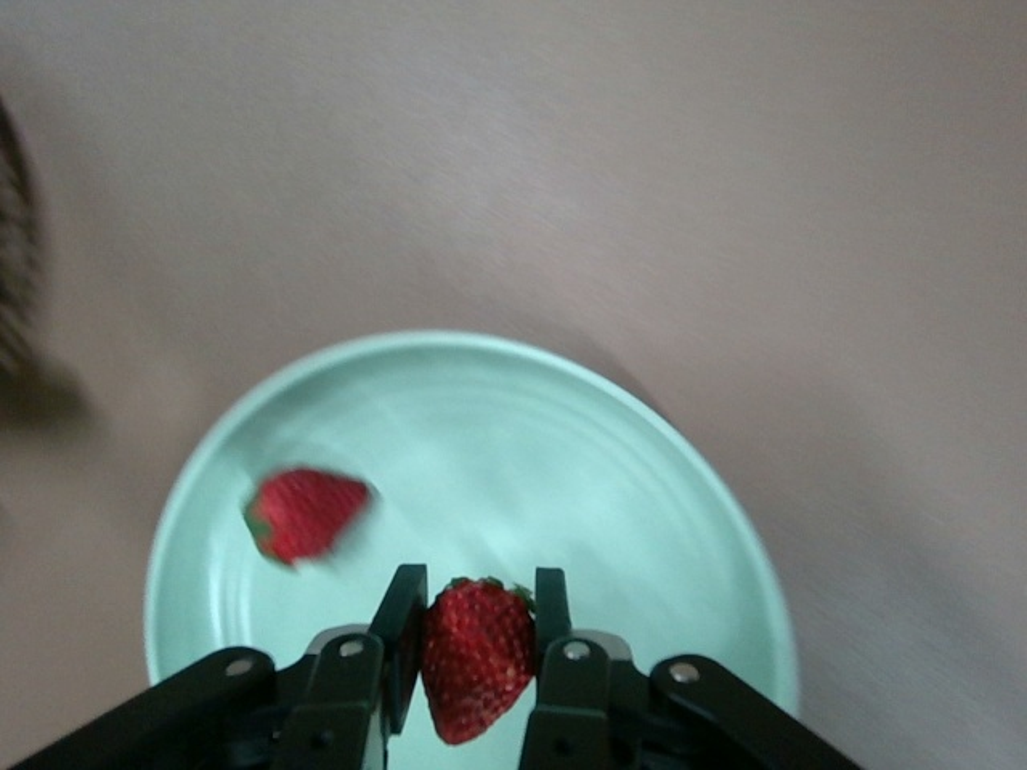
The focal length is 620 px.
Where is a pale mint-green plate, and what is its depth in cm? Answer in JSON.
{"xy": [511, 464], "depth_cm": 20.0}
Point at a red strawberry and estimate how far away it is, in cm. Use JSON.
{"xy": [478, 626], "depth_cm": 14.3}
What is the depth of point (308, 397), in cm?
19.5
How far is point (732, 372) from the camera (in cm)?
19.2
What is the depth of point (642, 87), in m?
0.19
